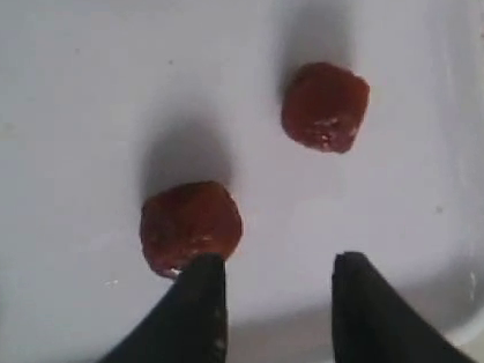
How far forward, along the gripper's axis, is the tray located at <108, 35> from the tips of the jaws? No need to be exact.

Roughly 6 cm

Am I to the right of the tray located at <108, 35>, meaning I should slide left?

Yep

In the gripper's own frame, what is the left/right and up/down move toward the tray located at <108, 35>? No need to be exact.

Left: 5 cm, up: 4 cm

